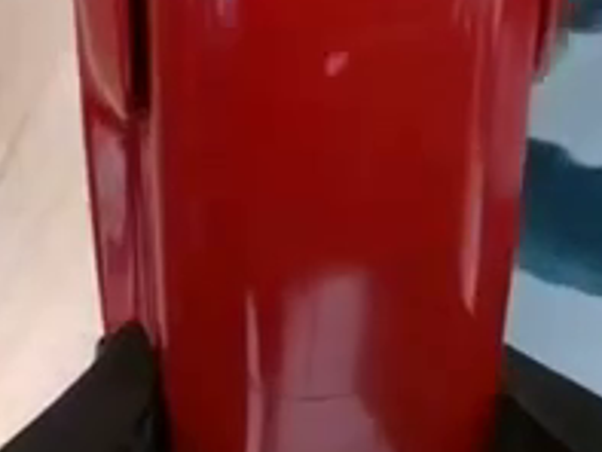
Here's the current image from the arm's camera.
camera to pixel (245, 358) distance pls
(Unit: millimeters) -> 77 mm
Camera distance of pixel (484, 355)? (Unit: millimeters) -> 83 mm
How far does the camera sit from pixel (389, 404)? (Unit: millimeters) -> 82 mm
